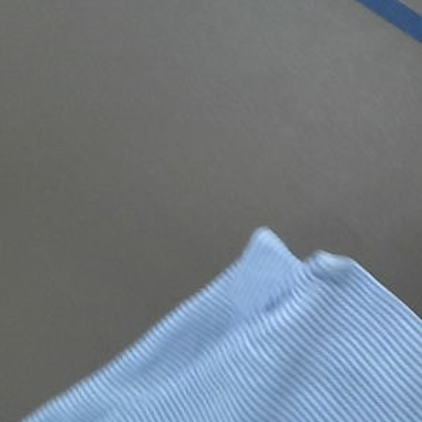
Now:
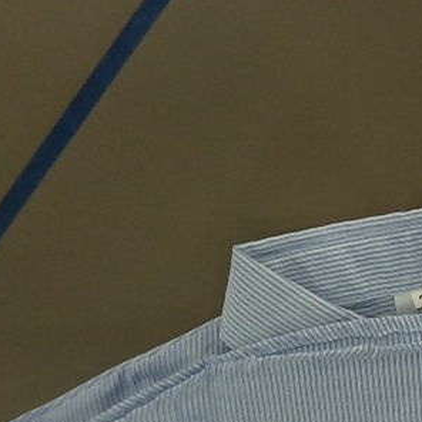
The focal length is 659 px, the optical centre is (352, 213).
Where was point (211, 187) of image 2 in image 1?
out of view
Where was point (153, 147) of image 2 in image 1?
out of view
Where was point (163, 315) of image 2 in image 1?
out of view
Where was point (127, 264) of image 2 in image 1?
out of view
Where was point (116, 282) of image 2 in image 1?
out of view
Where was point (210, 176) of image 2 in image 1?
out of view
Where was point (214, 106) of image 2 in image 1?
out of view
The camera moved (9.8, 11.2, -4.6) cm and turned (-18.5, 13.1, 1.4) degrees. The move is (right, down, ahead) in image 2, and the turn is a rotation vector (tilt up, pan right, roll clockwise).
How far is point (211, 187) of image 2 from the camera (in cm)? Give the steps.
Match in image 1: out of view, so can't triangulate
Depth ≈ 30.4 cm
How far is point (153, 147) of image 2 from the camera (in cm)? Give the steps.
Match in image 1: out of view, so can't triangulate
Depth ≈ 30.4 cm
